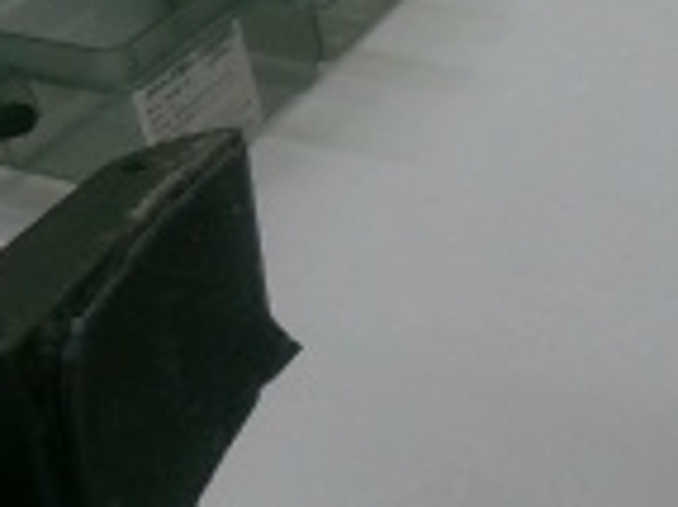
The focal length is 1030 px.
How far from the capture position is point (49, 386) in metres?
0.074

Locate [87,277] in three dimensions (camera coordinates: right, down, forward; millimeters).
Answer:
(-17, 2, 79)

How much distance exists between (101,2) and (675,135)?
0.147 meters

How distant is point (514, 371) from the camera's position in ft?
0.633

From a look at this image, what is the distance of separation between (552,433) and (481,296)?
0.039 metres

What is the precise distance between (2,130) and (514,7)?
0.142 metres

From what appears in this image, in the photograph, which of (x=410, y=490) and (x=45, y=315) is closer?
(x=45, y=315)

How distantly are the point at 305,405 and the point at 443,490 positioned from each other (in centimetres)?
3.4

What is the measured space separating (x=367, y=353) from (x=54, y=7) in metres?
0.122

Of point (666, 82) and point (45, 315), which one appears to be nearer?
point (45, 315)

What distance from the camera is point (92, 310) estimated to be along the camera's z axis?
0.077 m

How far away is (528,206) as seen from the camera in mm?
229

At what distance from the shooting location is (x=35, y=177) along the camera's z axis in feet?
0.884

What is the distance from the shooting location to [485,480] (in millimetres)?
176

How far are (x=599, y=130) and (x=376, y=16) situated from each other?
0.085 meters

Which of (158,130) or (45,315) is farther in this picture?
(158,130)

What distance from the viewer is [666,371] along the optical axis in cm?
18.4

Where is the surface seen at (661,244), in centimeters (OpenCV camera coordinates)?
(6.8, -0.2, 21.0)

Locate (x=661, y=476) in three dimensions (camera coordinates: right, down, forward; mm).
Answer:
(54, 38, 168)

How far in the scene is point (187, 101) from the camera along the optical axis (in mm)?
237

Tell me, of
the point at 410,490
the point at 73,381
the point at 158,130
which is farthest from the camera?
the point at 158,130

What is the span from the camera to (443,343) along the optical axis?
203 mm

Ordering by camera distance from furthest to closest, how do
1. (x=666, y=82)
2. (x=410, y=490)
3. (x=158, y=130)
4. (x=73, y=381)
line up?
(x=666, y=82), (x=158, y=130), (x=410, y=490), (x=73, y=381)
